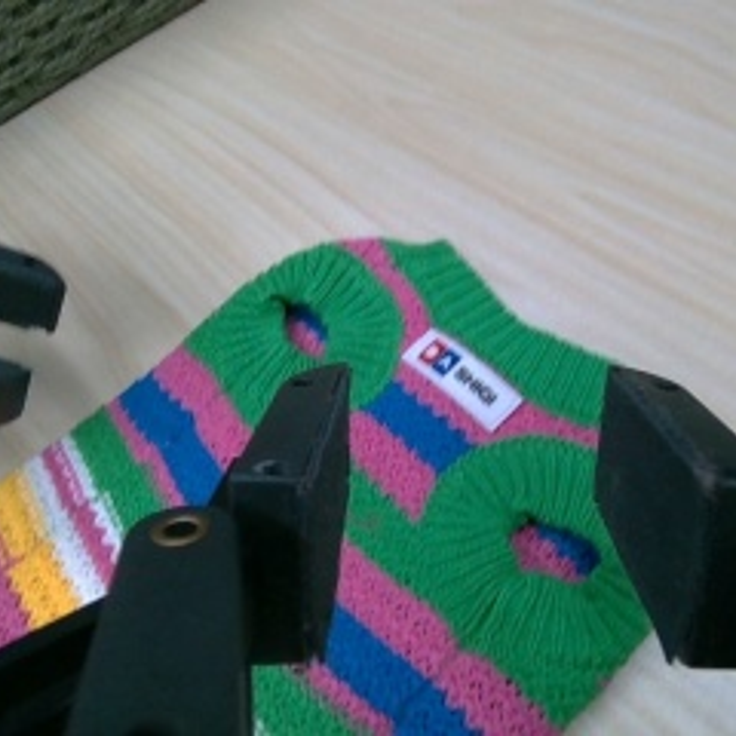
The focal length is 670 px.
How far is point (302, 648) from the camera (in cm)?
7.6
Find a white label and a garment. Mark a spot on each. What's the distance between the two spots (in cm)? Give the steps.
White label: pixel (437, 354), depth: about 20.1 cm
Garment: pixel (489, 617), depth: about 16.1 cm
Offset in the image plane: about 6.6 cm
Depth offset = 20.1 - 16.1 = 4.0 cm
Total distance = sqrt(offset in the image plane^2 + depth offset^2) = sqrt(6.6^2 + 4.0^2) = 7.7 cm
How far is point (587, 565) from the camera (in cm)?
17.2
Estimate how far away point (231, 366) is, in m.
0.210
